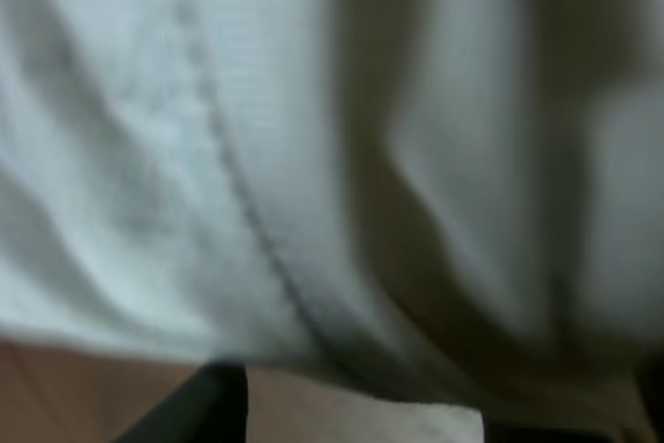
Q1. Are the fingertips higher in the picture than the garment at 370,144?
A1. no

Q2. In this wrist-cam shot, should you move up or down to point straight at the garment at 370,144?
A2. up

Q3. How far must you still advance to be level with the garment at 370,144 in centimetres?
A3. approximately 2.2 cm

